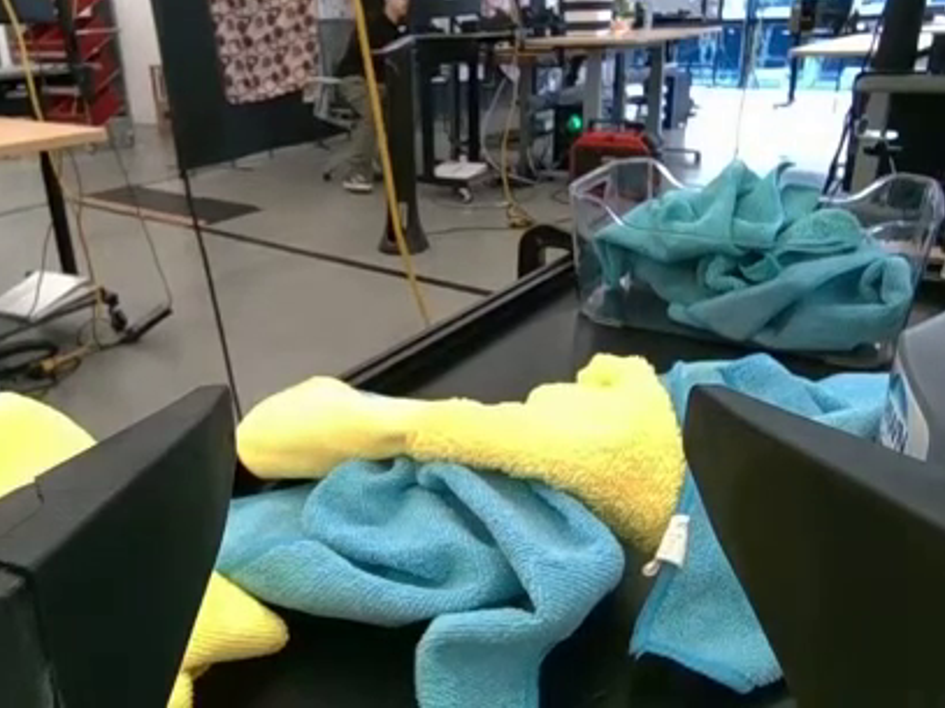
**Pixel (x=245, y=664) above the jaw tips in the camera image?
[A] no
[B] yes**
[A] no

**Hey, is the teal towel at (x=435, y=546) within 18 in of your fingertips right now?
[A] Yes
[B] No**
[A] Yes

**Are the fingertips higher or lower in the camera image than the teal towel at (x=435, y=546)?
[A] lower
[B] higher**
[B] higher

